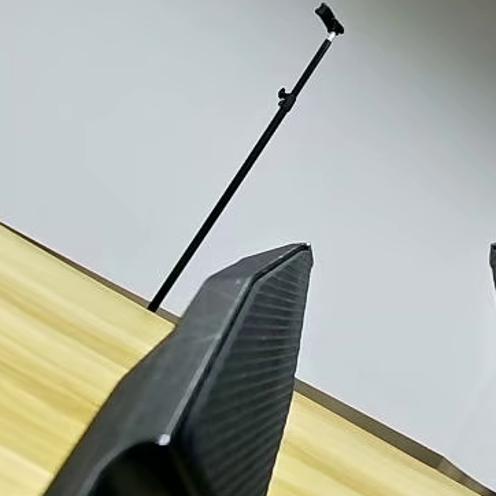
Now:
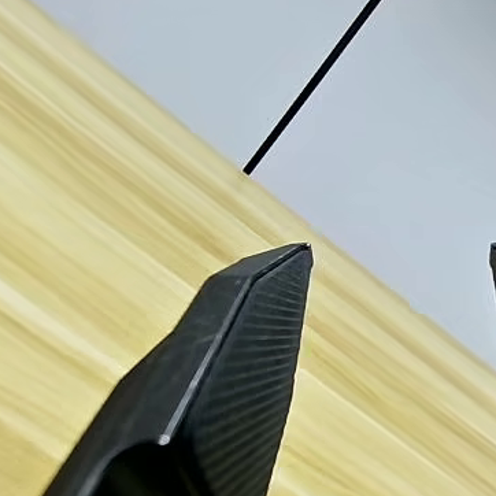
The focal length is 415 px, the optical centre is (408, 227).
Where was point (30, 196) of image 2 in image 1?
out of view
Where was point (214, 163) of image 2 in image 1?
[109, 309]
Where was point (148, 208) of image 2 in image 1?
[17, 389]
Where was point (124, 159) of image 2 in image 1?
out of view
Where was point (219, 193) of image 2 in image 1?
[111, 346]
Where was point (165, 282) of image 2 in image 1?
[28, 481]
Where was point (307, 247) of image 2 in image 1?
on the gripper
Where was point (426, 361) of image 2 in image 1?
[358, 489]
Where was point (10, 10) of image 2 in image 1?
out of view
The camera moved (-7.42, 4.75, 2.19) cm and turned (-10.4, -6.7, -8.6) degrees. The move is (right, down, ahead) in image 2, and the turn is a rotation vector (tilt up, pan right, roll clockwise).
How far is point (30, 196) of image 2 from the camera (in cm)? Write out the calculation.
In image 1: out of view, so can't triangulate
Depth by eye: about 35.3 cm
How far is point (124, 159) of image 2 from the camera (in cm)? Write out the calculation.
In image 1: out of view, so can't triangulate
Depth by eye: about 51.1 cm
